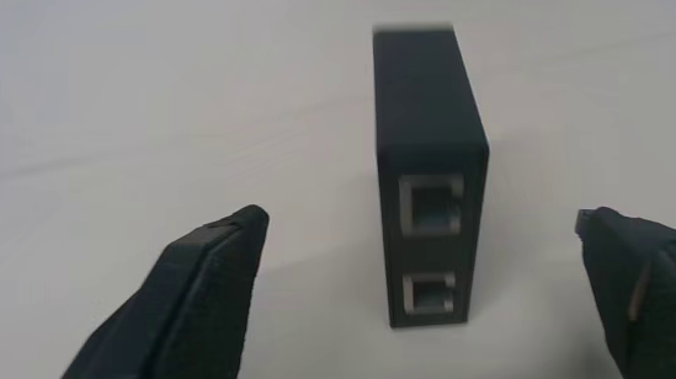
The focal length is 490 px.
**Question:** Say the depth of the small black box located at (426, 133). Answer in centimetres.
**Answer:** 8.7 cm

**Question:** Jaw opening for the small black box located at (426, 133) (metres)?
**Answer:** 0.019 m

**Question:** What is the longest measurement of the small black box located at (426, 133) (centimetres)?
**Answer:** 7.2 cm

